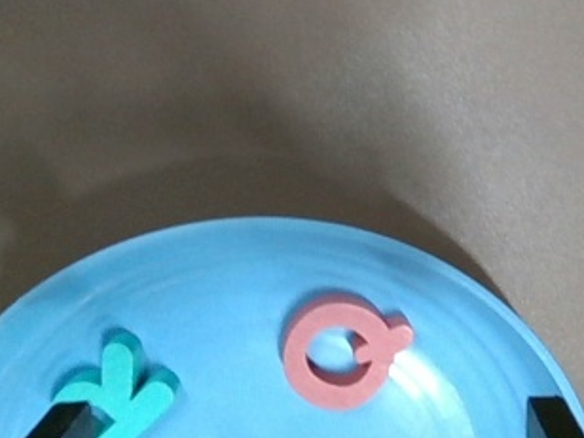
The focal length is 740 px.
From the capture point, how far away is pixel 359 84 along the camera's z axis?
205 millimetres

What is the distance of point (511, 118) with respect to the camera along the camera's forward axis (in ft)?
0.678

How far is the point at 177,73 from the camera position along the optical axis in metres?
0.204

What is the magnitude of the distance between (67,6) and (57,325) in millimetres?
86

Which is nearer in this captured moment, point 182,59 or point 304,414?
point 182,59

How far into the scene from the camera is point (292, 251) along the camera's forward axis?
202 mm

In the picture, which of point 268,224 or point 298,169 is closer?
point 268,224

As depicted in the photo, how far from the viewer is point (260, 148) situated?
0.209 metres

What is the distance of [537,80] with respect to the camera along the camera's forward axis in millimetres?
204

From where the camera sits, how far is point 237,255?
0.669ft

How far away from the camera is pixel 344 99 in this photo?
0.675 feet

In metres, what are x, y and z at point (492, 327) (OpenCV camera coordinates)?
(0.056, 0.030, 0.203)

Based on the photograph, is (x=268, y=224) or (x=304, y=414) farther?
(x=304, y=414)

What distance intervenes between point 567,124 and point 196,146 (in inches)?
4.24

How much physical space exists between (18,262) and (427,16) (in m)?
0.136

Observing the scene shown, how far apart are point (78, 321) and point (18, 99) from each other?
0.063 meters

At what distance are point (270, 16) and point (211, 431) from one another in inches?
4.84

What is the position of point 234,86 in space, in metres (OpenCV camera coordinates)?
(-0.016, -0.037, 0.205)

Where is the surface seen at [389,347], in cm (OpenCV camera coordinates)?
(2.8, 3.7, 21.4)

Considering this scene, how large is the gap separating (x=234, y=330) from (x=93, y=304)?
4.0cm

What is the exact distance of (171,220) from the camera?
215mm
